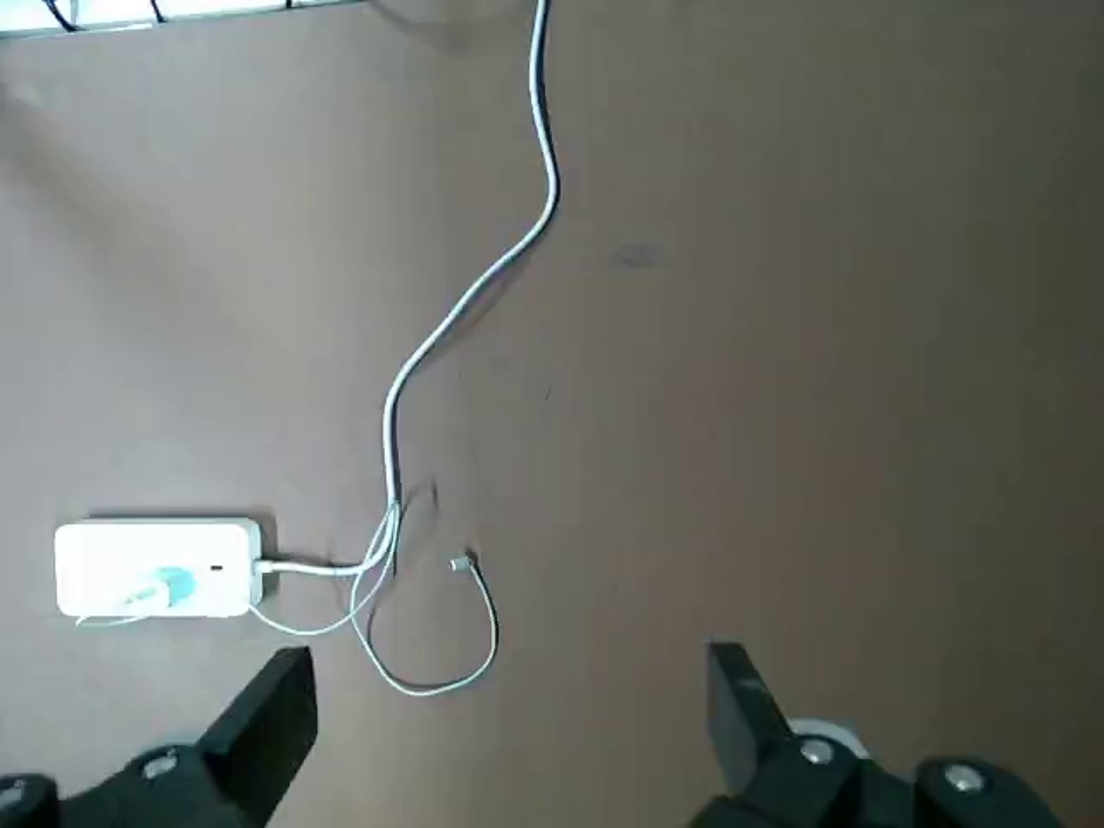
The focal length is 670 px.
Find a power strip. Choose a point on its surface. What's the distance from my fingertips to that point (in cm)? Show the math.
Where the fingertips would meet: at (517, 650), depth ≈ 15.6 cm
Power strip: at (144, 568), depth ≈ 61.6 cm
Forward = object depth - fingertip depth = 61.6 - 15.6 = 46.0 cm
Right of the fingertips ≈ -37.3 cm
Down from the fingertips ≈ 8.6 cm
Total distance = √(forward² + right² + down²) = √(46.0² + (-37.3)² + 8.6²) = 59.8 cm
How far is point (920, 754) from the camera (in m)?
0.650
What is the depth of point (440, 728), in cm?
65.2
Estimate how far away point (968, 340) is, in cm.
62.9
